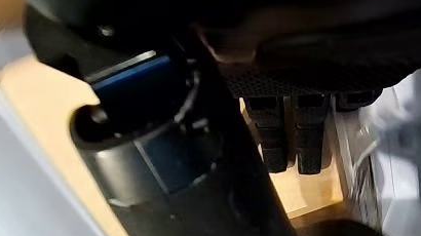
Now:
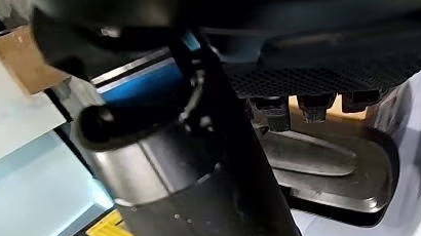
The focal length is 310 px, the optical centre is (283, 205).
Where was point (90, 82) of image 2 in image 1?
on the gripper
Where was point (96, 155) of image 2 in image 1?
on the gripper
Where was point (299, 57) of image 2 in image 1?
on the gripper
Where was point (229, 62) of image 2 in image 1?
on the gripper
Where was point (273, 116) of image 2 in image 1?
moved
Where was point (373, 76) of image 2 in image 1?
on the gripper
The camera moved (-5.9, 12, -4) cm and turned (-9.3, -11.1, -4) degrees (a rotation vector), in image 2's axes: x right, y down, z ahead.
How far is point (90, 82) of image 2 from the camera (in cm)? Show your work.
Same point in image 1: it moves with the camera, so can't triangulate
Estimated depth: about 5.2 cm
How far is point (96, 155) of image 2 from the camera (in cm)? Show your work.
Same point in image 1: it moves with the camera, so can't triangulate
Estimated depth: about 4.9 cm
